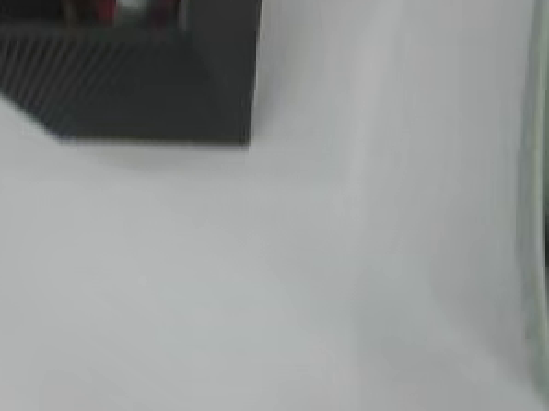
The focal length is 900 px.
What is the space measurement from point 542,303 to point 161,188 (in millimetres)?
148

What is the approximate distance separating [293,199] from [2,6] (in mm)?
111

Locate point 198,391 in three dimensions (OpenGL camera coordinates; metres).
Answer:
(-0.025, -0.062, -0.295)

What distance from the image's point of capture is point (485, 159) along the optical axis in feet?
0.992

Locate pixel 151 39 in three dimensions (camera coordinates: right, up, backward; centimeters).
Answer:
(-2.9, 4.0, -21.7)

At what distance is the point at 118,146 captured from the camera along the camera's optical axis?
31.7cm

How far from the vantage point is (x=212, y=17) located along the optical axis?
0.792 ft

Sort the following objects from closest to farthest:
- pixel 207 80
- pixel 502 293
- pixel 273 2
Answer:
pixel 207 80 < pixel 502 293 < pixel 273 2

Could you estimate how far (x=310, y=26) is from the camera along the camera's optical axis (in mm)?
320

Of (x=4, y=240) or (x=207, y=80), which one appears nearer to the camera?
(x=207, y=80)

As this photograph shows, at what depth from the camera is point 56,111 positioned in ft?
0.929

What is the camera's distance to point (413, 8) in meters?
0.319

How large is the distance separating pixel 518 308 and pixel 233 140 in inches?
4.15

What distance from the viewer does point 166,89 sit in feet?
0.831

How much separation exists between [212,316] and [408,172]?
0.263ft

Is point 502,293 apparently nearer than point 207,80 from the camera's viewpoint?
No

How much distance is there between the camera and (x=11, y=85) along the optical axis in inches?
10.17

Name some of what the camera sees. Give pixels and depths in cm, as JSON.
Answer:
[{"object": "pen holder", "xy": [100, 58], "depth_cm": 23.2}]
